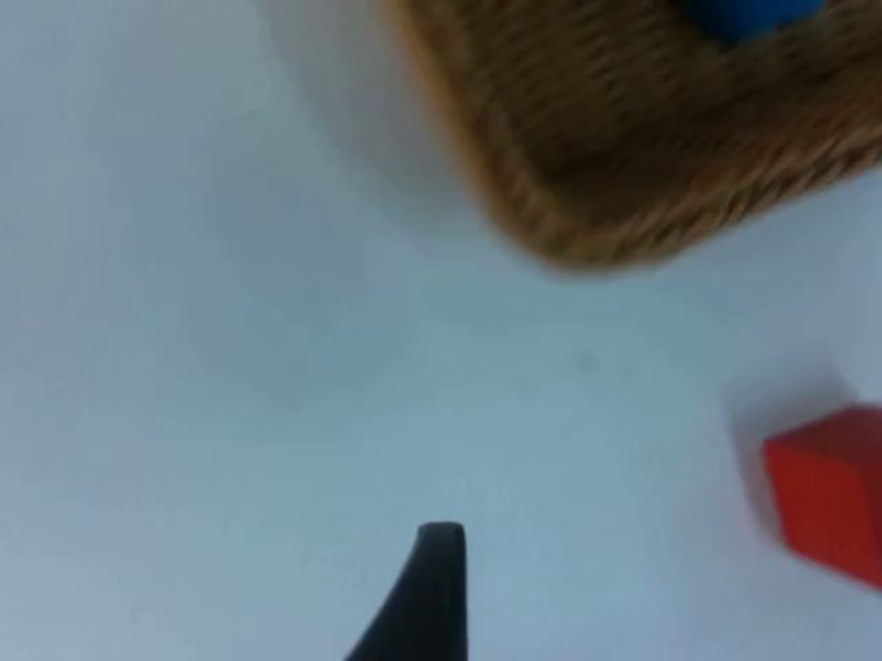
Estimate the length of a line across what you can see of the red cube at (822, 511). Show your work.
Real size: about 5.4 cm
Endpoints: (822, 417), (822, 565)
Size in the image = 565 - 417 = 148 px
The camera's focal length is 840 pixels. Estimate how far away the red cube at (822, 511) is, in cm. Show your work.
Depth = focal length * real size / size in the image = 840 * 5.4 / 148 = 30.6 cm
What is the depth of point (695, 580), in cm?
30.8
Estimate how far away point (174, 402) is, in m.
0.254
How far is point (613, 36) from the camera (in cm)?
28.3
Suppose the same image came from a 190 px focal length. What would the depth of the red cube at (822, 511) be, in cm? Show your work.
Depth = focal length * real size / size in the image = 190 * 5.4 / 148 = 6.9 cm
